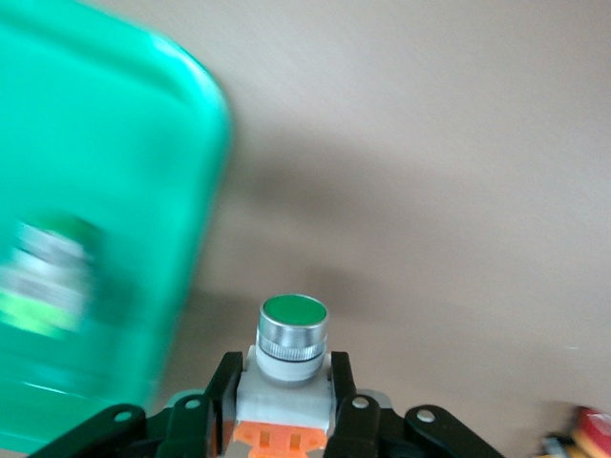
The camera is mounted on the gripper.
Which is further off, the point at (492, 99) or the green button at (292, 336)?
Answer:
point at (492, 99)
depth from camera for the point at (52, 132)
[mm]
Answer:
204
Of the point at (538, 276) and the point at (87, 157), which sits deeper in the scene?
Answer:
point at (538, 276)
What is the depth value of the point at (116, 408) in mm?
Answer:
109
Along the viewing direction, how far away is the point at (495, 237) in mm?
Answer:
235
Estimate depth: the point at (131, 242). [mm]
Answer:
225
